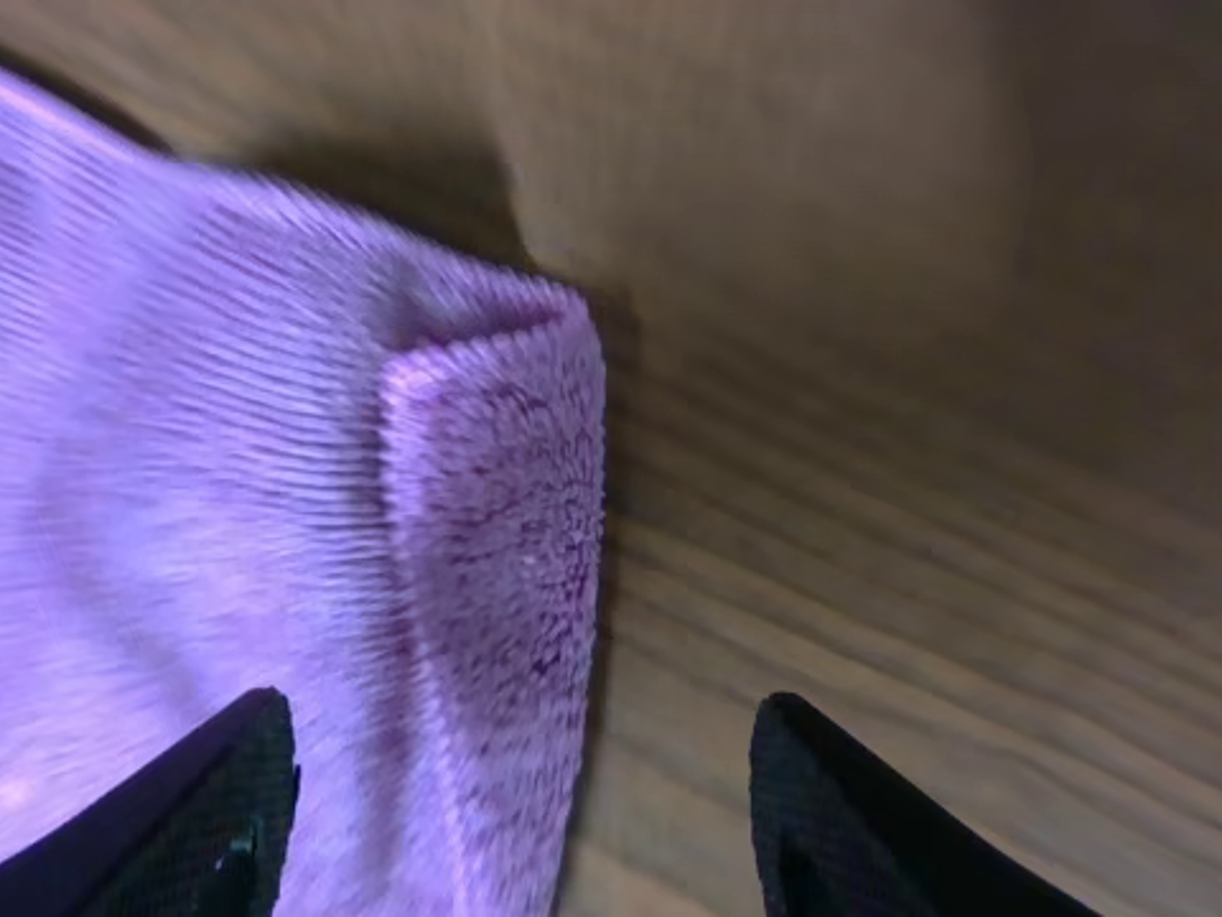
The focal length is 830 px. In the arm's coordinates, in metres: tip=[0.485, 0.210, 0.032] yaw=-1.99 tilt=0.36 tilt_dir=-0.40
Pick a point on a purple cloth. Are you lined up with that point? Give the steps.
Purple cloth: pixel (159, 436)
Spot straight below the gripper: (518, 653)
Offset right in the image ≈ -0.060 m
Offset up in the image ≈ 0.034 m
Image right, in the arm's axes = (cos(yaw), sin(yaw)) = (cos(-1.99), sin(-1.99)) = (-0.407, -0.913)
Image up, in the arm's axes = (-sin(yaw), cos(yaw)) = (0.913, -0.407)
Move = offset right · image right + offset up · image up = -0.060 · (-0.407, -0.913) + 0.034 · (0.913, -0.407) = (0.055, 0.041) m
Goal = tip + move = (0.485, 0.210) + (0.055, 0.041) = (0.540, 0.251) m
Distance to move = √(0.055² + 0.041²) = 0.069 m
Lined up (within 0.02 m)? 0.069 ≥ 0.02, so no
